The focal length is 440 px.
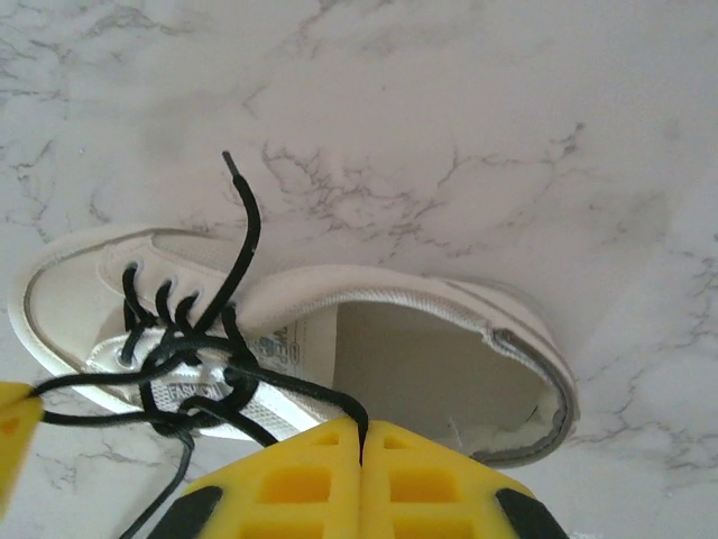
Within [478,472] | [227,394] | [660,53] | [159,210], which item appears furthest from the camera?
[159,210]

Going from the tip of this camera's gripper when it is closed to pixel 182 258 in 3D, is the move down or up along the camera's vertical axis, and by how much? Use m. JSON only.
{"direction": "up", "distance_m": 0.041}

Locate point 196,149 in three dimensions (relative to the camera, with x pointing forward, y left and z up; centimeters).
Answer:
(22.5, 8.3, 6.3)

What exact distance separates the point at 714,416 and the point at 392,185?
0.164 metres

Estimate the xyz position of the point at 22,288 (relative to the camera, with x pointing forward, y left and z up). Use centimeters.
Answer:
(18.6, 14.2, -0.6)

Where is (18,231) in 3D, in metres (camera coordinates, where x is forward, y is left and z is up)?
(0.245, 0.191, 0.023)

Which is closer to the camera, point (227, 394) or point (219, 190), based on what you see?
point (227, 394)

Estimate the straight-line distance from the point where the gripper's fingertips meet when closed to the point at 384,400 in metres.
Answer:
0.109

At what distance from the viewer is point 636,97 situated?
0.187 meters

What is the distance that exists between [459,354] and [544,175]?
8.6 centimetres

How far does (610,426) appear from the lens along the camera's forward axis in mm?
184

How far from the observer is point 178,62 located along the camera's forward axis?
229 millimetres

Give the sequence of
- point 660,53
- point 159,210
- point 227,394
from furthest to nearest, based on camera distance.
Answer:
point 159,210, point 660,53, point 227,394

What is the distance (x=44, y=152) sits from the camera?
244 millimetres

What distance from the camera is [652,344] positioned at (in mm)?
182

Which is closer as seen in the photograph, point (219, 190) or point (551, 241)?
point (551, 241)

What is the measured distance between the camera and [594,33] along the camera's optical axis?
7.52 inches

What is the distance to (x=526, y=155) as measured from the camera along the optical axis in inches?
7.66

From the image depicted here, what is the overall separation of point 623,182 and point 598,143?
0.020 meters

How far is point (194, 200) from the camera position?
0.737ft

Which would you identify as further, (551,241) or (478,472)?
(551,241)

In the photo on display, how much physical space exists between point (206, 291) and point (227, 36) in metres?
0.151

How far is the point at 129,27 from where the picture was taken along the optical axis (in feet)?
0.774

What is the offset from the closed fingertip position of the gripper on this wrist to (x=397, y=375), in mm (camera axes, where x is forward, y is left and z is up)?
(103, -17, -9)

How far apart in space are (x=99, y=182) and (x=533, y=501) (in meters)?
0.253

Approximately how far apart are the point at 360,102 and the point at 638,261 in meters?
0.142

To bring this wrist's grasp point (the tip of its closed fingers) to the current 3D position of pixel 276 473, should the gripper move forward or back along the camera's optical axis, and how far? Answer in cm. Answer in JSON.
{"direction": "back", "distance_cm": 2.2}
